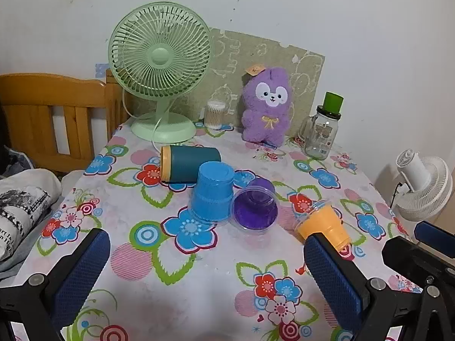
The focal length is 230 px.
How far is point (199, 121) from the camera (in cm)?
71.4
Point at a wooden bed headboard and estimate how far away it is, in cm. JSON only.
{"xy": [73, 94], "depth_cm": 63.1}
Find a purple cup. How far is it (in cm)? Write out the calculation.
Pixel: (256, 205)
Endpoints: (241, 190), (273, 223)
Apparent size = √((273 − 241)² + (223 − 190)²) = 46 px
True size ≈ 7.2 cm
Depth = focal length × true size / apparent size = 230 × 7.2 / 46 = 36.0 cm
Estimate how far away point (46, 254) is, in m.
0.249
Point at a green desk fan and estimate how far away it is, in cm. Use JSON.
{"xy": [161, 69], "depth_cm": 43.5}
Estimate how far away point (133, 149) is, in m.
0.521
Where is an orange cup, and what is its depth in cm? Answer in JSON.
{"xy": [323, 225], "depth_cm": 30.7}
